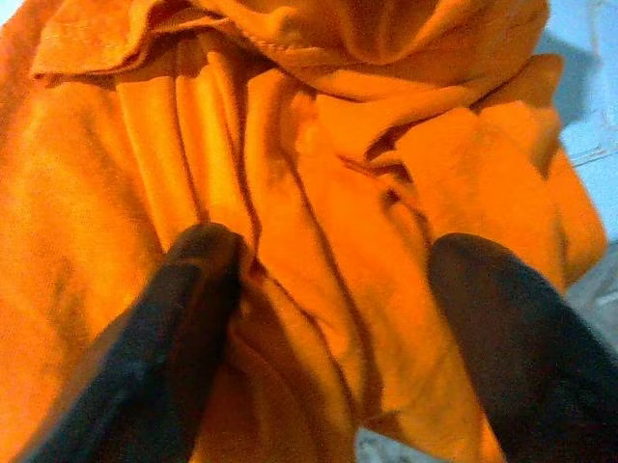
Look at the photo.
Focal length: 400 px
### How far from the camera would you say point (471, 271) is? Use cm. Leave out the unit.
8.5

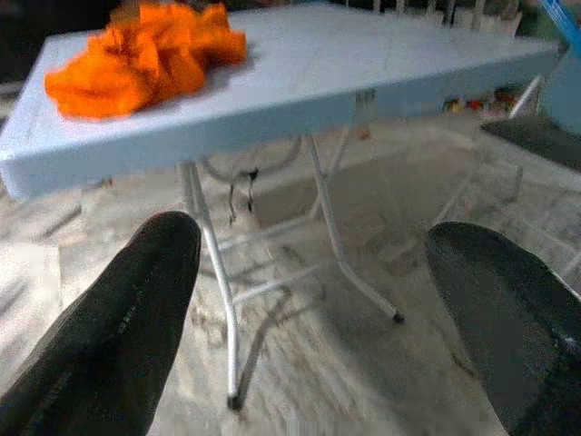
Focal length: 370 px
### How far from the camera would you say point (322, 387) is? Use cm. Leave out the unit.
90.6

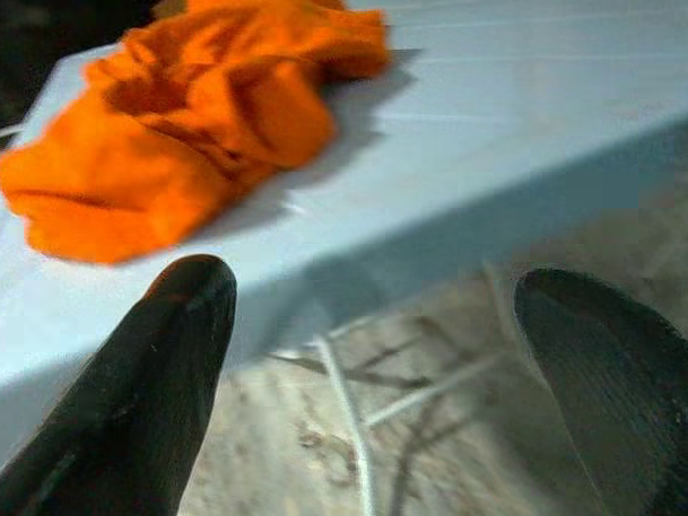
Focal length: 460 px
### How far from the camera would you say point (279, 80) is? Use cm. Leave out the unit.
21.6

